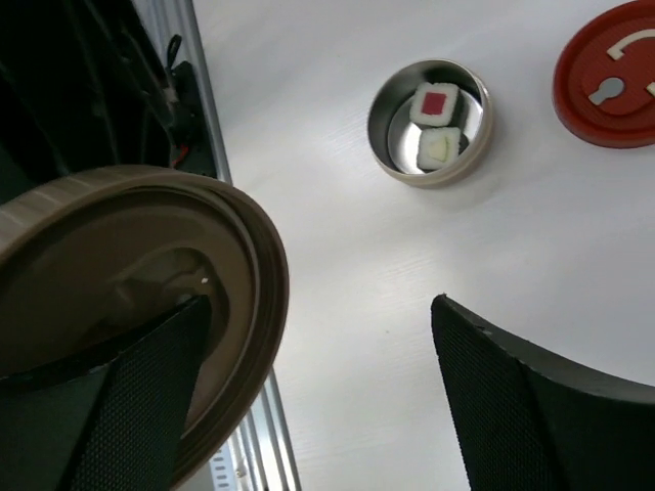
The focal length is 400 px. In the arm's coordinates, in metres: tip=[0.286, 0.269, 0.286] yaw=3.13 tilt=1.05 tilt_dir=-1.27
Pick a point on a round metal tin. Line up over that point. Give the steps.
Round metal tin: pixel (402, 141)
Where the gripper would land: (454, 293)
Error right in the image ≈ -0.048 m
Error up in the image ≈ 0.159 m
Image right, in the arm's axes = (cos(yaw), sin(yaw)) = (cos(3.13), sin(3.13)) = (-1.000, 0.012)
Image up, in the arm's axes = (-sin(yaw), cos(yaw)) = (-0.012, -1.000)
Move = error right × image right + error up × image up = -0.048 × (-1.000, 0.012) + 0.159 × (-0.012, -1.000) = (0.046, -0.160) m
New position = tip + move = (0.286, 0.269) + (0.046, -0.160) = (0.332, 0.109) m
Length of the move = √(0.046² + (-0.160)²) = 0.166 m
Lined up to begin with (within 0.02 m)? 0.166 ≥ 0.02, so no
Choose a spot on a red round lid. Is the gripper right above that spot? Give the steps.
Red round lid: pixel (609, 72)
Where the gripper would land: (454, 293)
Error right in the image ≈ 0.134 m
Error up in the image ≈ 0.182 m
Image right, in the arm's axes = (cos(yaw), sin(yaw)) = (cos(3.13), sin(3.13)) = (-1.000, 0.012)
Image up, in the arm's axes = (-sin(yaw), cos(yaw)) = (-0.012, -1.000)
Move = error right × image right + error up × image up = 0.134 × (-1.000, 0.012) + 0.182 × (-0.012, -1.000) = (-0.136, -0.180) m
New position = tip + move = (0.286, 0.269) + (-0.136, -0.180) = (0.150, 0.089) m
Length of the move = √((-0.136)² + (-0.180)²) = 0.226 m
Lined up (within 0.02 m)? 0.226 ≥ 0.02, so no
